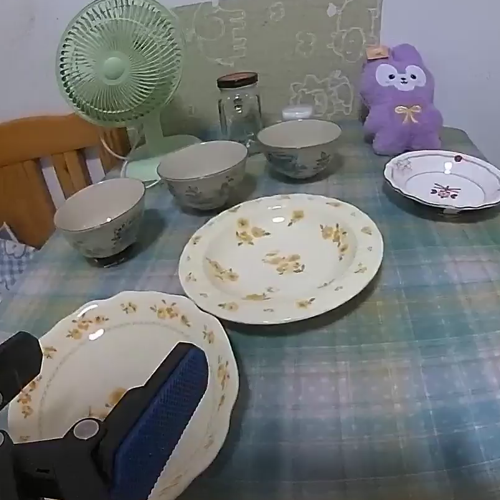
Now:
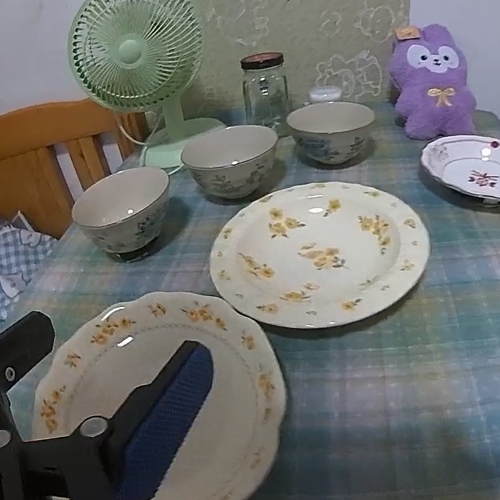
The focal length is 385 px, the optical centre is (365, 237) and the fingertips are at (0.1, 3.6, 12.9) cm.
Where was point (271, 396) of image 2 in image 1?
[226, 385]
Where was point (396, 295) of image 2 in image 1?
[349, 295]
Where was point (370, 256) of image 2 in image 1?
[329, 262]
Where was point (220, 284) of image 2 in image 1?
[186, 285]
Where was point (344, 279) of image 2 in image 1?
[303, 282]
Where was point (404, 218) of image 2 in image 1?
[361, 226]
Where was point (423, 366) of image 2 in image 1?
[376, 363]
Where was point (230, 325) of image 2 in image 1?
[194, 321]
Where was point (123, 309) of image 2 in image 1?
[97, 307]
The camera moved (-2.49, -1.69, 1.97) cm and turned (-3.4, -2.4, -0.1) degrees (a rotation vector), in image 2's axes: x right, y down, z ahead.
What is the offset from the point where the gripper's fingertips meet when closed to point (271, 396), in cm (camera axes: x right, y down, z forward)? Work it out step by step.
Match in image 1: (226, 385)
Lens distortion: significant, but it mostly cancels in the depth
Without the rotation = (226, 385) rotated by (3.4, 2.4, 0.1) degrees = (246, 357)
Shift in y = 357 - 396 = -39 px
Pixels from centre = 357 - 237 = 120 px
Depth = (focal length * move down - pixels from centre * move ahead) / shift = (385 * (-1.69) - 120 * 1.97) / (-39) = (-650.65 - 236.4) / (-39) = -887.05 / (-39) = 22.7 cm
Right of the camera ~ -6.0 cm
Down from the camera ~ 10.2 cm
From the fingertips = (right, down, depth) - fingertips = (-6.0, 10.2, 22.7) - (0.1, 3.6, 12.9) = (-6.1, 6.6, 9.8) cm
Between the fingers? no
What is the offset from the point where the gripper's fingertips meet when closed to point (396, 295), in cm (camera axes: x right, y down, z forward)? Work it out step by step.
Match in image 1: (349, 295)
Lens distortion: small
Without the rotation = (349, 295) rotated by (3.4, 2.4, 0.1) degrees = (365, 272)
Shift in x = 365 - 396 = -31 px
Pixels from centre = 365 - 365 = 0 px
Depth = (focal length * move right - pixels from centre * move ahead) / shift = (385 * (-2.49) - 0 * 1.97) / (-31) = (-958.65 - 0) / (-31) = -958.65 / (-31) = 30.9 cm
Right of the camera = (x - centre x) * depth / focal length = (396 - 365) * 30.9 / 385 = 2.5 cm
Down from the camera = (y - centre y) * depth / focal length = (295 - 237) * 30.9 / 385 = 4.7 cm
From the fingertips = (right, down, depth) - fingertips = (2.5, 4.7, 30.9) - (0.1, 3.6, 12.9) = (2.4, 1.1, 18.0) cm
Between the fingers? no
